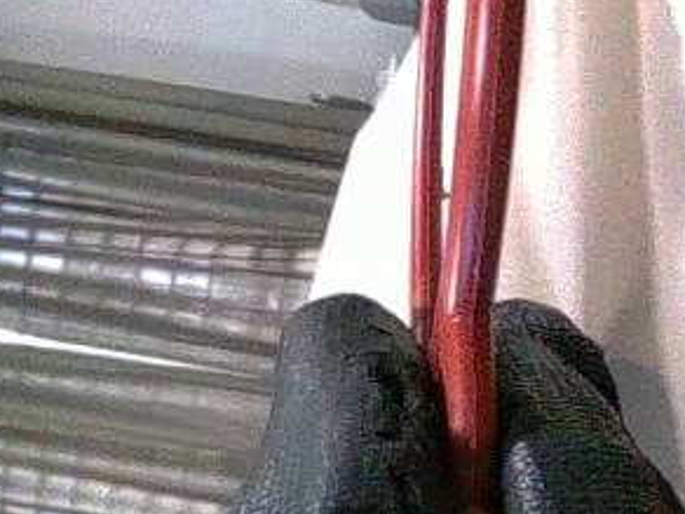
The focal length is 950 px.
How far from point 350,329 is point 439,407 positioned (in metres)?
0.01

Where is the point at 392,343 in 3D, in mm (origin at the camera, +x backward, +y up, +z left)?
(-77, -7, -4)

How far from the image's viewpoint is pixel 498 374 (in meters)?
0.07

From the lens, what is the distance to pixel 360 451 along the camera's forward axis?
6.3 cm

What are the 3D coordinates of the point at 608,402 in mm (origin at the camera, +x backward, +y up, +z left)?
(-79, -12, -22)

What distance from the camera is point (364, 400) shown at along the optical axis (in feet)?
0.23

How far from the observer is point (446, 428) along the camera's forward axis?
0.07m

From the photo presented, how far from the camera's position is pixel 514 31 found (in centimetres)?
7.2

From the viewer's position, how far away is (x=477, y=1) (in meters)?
0.07

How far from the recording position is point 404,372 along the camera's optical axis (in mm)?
74

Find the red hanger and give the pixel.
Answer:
(470,50)

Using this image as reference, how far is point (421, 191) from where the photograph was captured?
119 mm
